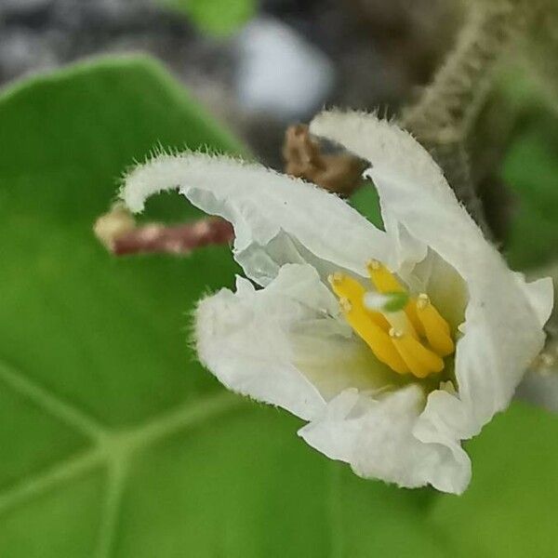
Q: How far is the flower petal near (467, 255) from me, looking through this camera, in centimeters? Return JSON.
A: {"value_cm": 10}
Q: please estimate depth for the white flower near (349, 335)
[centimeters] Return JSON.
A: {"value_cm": 11}
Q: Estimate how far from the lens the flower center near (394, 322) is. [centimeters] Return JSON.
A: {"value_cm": 11}
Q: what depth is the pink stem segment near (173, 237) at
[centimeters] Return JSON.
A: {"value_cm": 12}
